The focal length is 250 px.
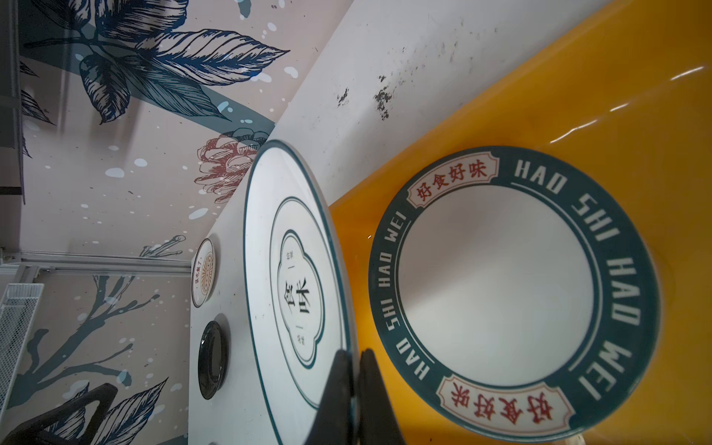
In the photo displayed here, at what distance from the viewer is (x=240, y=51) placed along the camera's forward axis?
456 millimetres

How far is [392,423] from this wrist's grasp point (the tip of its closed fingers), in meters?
0.03

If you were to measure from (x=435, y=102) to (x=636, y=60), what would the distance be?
0.16 metres

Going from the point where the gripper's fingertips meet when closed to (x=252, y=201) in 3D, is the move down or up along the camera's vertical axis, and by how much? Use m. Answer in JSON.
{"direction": "up", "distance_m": 0.063}

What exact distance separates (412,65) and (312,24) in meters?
0.25

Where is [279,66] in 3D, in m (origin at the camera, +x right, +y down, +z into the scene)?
(-0.150, -0.281, 0.491)

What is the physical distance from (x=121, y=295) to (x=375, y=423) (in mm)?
995

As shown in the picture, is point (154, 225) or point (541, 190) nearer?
point (541, 190)

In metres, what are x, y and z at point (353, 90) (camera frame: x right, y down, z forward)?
(-0.002, -0.185, 0.387)

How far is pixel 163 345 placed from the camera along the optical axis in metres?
0.75

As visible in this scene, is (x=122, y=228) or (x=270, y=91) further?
(x=122, y=228)

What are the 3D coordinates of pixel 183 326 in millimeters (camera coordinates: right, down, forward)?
(-556, 327, 806)

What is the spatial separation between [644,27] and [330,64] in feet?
1.32

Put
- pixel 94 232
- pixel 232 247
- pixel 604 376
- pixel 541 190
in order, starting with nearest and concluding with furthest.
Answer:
pixel 604 376, pixel 541 190, pixel 232 247, pixel 94 232

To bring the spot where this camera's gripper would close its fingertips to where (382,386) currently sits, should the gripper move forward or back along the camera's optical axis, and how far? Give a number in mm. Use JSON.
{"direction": "back", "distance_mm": 20}

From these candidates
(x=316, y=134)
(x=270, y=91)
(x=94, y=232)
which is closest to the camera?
(x=316, y=134)

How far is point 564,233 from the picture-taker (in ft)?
0.50

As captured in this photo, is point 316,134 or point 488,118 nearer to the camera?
point 488,118

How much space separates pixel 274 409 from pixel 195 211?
2.277 ft

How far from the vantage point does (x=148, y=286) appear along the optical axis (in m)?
0.80

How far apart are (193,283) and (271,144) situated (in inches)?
31.20

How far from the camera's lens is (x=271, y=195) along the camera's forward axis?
0.569ft

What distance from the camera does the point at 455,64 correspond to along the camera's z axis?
271 millimetres

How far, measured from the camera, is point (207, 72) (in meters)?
0.47

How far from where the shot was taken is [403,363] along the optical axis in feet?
0.67

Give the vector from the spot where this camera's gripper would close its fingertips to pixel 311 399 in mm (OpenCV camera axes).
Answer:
(-24, 48, 50)

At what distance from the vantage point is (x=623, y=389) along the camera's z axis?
0.389 ft
